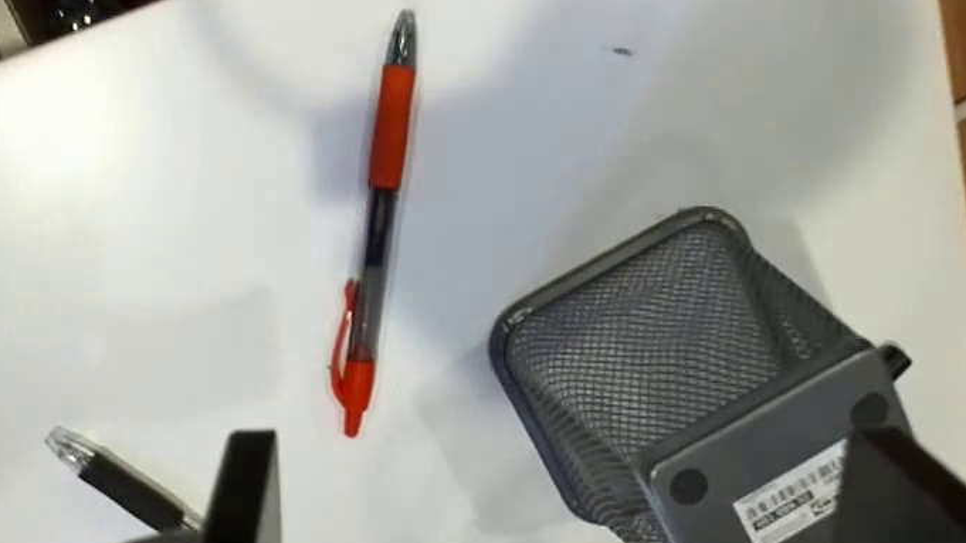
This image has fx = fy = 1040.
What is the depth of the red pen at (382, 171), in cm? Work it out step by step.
Real span ≈ 14.2 cm
Edges: (343, 432), (406, 11)
Span in the image = √((406 - 343)² + (432 - 11)²) = 426 px
Distance = focal length · real span / span in the image = 1040 · 14.2 / 426 = 34.7 cm
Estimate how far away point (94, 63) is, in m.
0.323
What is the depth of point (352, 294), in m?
0.353
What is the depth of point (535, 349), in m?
0.357
